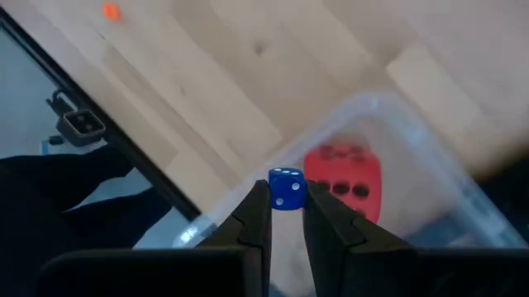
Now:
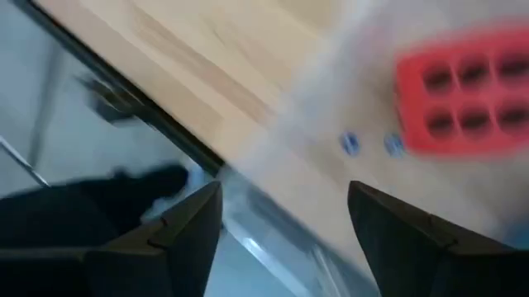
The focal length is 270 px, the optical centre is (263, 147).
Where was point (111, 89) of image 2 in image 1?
[76, 110]
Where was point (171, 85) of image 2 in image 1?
[134, 115]
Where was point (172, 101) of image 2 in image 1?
[133, 128]
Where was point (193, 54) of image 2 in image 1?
[157, 95]
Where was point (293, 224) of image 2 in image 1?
hidden
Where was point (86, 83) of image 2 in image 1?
[49, 100]
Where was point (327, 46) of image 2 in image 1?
[267, 120]
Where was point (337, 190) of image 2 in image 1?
hidden
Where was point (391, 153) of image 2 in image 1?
hidden
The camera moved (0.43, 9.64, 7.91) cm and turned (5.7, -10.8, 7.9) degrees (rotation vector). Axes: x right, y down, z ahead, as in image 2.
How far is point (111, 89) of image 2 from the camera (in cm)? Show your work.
In image 1: (76, 110)
Lens distortion: small
Without the rotation = (76, 110) rotated by (-5.7, 10.8, -7.9) degrees = (143, 159)
Shift in y = 159 - 89 = 70 px
Pixels from centre = 159 - 147 = 12 px
Depth = (focal length * move down - pixels from centre * move ahead) / shift = (270 * 9.64 - 12 * 7.91) / 70 = (2602.8 - 94.92) / 70 = 2507.88 / 70 = 35.8 cm
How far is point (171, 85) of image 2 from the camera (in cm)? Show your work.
In image 1: (134, 115)
Lens distortion: small
Without the rotation = (134, 115) rotated by (-5.7, 10.8, -7.9) degrees = (191, 157)
Shift in y = 157 - 85 = 72 px
Pixels from centre = 157 - 147 = 10 px
Depth = (focal length * move down - pixels from centre * move ahead) / shift = (270 * 9.64 - 10 * 7.91) / 72 = (2602.8 - 79.1) / 72 = 2523.7 / 72 = 35.1 cm
